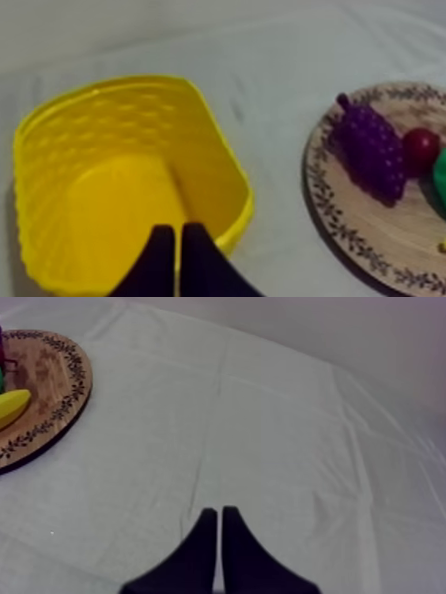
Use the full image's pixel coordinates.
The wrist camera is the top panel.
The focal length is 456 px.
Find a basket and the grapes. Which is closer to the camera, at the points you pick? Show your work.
Basket: at (124, 181), depth ≈ 52.0 cm
Grapes: at (373, 148), depth ≈ 45.1 cm
Compare the depths: 45.1 < 52.0
Answer: grapes
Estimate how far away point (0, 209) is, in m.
0.511
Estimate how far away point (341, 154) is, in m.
0.503
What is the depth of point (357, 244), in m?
0.422
